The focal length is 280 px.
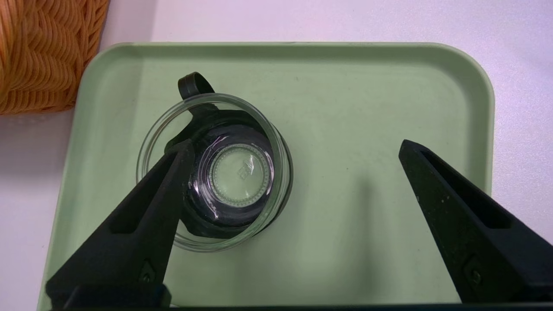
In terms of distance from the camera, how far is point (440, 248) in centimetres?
9.5

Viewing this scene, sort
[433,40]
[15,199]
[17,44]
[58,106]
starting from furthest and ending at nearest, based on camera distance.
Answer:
[15,199] > [58,106] > [433,40] > [17,44]

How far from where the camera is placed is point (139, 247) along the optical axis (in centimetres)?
7.1

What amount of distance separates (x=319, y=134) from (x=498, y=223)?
0.355ft

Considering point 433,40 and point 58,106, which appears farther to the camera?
point 58,106

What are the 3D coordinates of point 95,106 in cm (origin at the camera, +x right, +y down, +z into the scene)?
(-13.8, -3.9, 21.1)

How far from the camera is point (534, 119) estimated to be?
15.1cm

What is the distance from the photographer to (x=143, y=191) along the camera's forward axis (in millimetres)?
89

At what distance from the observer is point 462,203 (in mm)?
83

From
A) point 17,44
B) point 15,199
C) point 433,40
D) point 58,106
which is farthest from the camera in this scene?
point 15,199

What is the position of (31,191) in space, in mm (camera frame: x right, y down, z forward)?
(-200, 28, 225)

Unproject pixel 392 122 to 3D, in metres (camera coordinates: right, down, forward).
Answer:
(0.070, -0.021, 0.166)

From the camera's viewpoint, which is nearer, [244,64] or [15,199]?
[244,64]

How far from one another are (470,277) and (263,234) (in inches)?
4.53

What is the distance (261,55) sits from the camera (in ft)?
0.609

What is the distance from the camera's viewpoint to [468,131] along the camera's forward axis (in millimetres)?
155

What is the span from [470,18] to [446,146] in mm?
80

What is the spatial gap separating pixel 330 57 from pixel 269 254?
129 mm

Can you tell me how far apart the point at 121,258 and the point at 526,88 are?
208mm

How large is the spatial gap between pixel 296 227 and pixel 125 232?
111mm

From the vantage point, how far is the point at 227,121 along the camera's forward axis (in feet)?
0.510

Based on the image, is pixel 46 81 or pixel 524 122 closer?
pixel 524 122

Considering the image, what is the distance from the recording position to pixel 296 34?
19.0cm
